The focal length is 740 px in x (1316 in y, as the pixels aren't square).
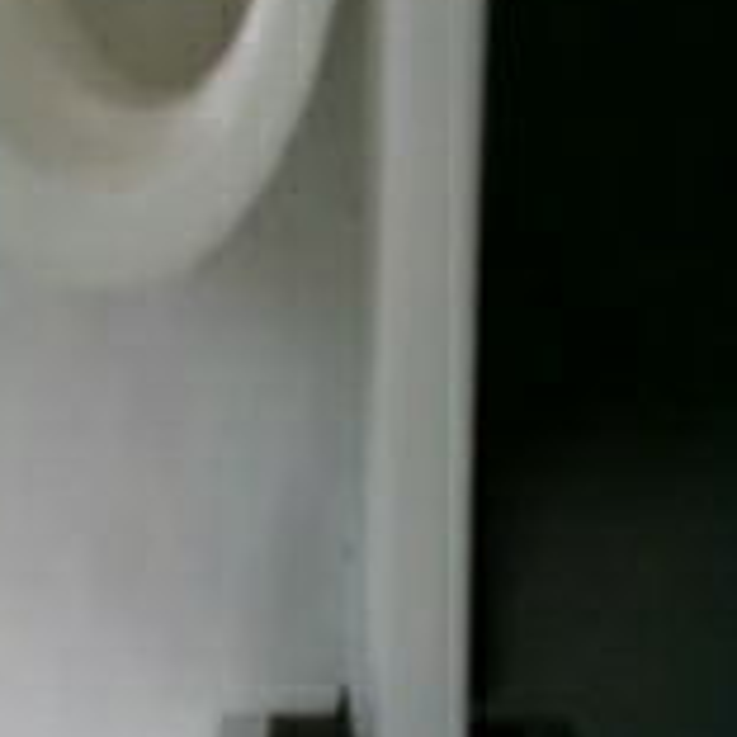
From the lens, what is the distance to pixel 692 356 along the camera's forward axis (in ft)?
0.251

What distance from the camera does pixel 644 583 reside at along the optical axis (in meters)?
0.080

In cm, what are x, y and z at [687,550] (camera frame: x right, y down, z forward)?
(3.3, 1.1, 8.0)

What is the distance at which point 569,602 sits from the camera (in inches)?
3.13

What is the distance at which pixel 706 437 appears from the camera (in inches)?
3.07

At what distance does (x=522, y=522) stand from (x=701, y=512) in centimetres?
1.9

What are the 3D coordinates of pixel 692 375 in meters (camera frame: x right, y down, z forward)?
(0.033, 0.000, 0.077)

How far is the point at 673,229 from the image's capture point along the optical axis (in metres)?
0.074

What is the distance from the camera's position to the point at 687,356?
7.7 cm

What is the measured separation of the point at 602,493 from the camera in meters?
0.078

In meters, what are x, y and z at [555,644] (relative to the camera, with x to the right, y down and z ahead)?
(0.020, 0.017, 0.080)

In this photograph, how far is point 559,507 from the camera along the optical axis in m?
0.078

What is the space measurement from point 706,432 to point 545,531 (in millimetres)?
17

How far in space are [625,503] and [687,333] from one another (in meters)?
0.011

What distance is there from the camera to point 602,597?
0.080 metres
